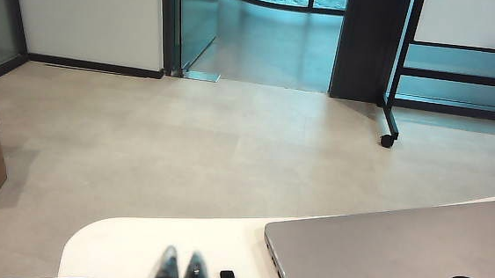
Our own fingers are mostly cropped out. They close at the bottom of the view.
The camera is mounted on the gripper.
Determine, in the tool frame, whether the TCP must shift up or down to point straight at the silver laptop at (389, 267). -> down
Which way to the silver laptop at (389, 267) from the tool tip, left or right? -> right
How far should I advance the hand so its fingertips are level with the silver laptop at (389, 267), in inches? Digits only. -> 7.8
